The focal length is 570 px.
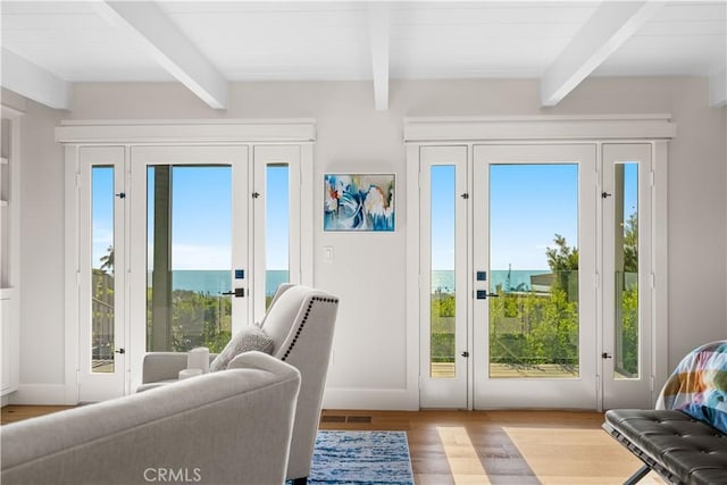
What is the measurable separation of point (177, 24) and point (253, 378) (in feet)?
9.56

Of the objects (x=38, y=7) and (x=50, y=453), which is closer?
(x=50, y=453)

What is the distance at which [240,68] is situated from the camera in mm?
4012

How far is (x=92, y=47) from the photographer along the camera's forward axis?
11.7ft

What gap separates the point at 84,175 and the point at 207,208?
0.99 meters

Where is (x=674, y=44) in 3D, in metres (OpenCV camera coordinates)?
(1.93, -1.23, 3.53)

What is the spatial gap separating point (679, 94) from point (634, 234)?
42.8 inches

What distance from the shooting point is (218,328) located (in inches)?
171

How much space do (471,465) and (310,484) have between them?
90 centimetres

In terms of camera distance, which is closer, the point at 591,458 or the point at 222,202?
the point at 591,458

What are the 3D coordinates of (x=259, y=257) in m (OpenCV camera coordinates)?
(-0.79, 0.11, 4.31)

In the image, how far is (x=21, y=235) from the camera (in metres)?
4.39

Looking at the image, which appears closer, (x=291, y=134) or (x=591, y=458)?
(x=591, y=458)

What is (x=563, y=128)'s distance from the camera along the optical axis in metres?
4.19

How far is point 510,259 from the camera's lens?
429 centimetres

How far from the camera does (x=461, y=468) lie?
3045 mm

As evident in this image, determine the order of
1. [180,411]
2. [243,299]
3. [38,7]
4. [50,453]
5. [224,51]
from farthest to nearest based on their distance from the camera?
[243,299] → [224,51] → [38,7] → [180,411] → [50,453]

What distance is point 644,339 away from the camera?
4.19m

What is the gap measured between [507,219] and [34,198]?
143 inches

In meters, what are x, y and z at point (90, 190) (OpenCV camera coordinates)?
(-2.11, -0.40, 4.38)

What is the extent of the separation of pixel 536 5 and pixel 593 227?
1902mm

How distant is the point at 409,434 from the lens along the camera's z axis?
3633mm

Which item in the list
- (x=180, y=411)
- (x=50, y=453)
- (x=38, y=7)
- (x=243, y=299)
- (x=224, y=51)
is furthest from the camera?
(x=243, y=299)
